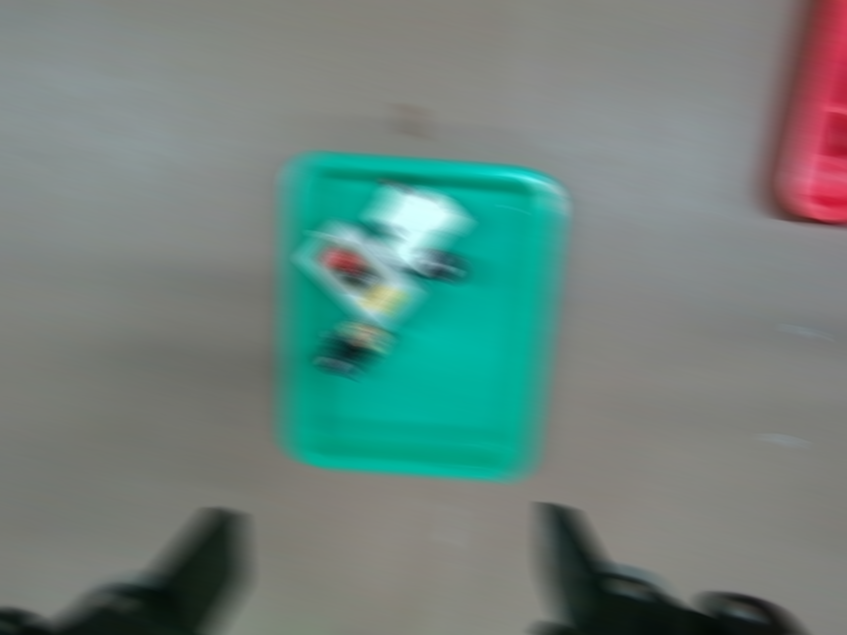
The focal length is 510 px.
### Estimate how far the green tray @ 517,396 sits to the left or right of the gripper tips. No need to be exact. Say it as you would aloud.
right eleven centimetres

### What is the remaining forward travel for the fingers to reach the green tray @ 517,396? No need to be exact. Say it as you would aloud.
thirty-nine centimetres

